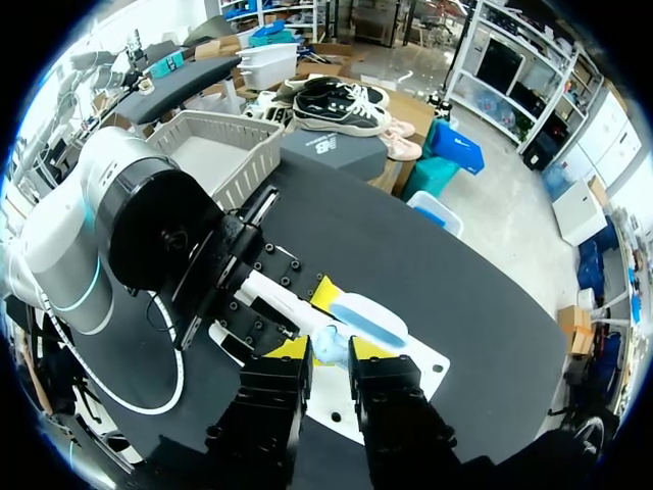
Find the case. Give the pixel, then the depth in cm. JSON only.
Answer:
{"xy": [366, 321], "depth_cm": 10.5}

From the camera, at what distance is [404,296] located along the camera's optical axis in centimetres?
28.2

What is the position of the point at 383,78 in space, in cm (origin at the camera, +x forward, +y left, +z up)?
(204.2, -68.2, 233.5)

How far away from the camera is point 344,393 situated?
22.5 cm

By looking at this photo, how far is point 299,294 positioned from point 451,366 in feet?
0.86

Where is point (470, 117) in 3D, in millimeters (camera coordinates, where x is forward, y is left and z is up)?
(1876, -1772, 1756)

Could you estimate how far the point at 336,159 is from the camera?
1.789ft

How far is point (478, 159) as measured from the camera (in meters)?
0.92

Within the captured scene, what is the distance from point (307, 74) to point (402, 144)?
1.24 metres

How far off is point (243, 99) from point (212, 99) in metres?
0.58

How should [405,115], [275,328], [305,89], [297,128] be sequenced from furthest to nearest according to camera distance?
1. [405,115]
2. [297,128]
3. [305,89]
4. [275,328]

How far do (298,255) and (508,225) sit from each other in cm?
177.7

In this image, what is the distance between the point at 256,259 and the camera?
133 millimetres

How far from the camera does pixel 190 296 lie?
116 millimetres

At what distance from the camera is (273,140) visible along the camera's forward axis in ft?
0.97

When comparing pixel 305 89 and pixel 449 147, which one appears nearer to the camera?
pixel 305 89

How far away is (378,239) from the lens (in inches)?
12.34

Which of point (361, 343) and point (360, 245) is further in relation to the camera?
point (360, 245)
